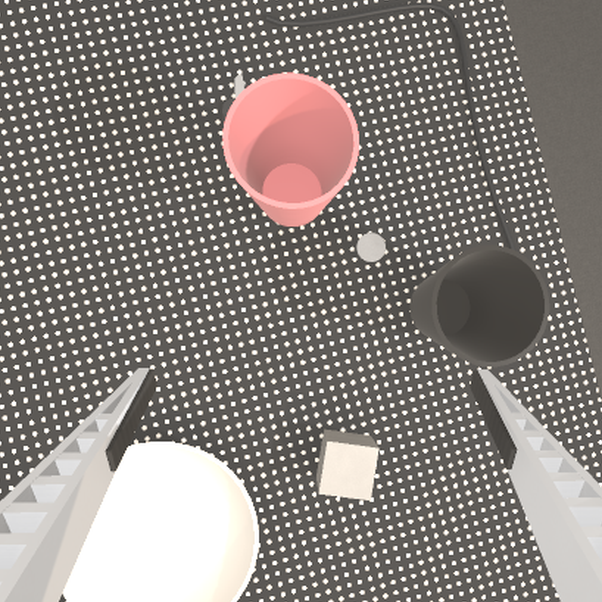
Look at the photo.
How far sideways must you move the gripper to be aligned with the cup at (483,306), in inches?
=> right by 5 in
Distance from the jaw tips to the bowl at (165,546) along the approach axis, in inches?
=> 5 in
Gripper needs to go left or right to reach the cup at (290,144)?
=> left
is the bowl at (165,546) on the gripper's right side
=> nope
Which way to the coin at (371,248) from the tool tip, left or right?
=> right
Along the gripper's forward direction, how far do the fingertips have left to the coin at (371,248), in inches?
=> 9 in
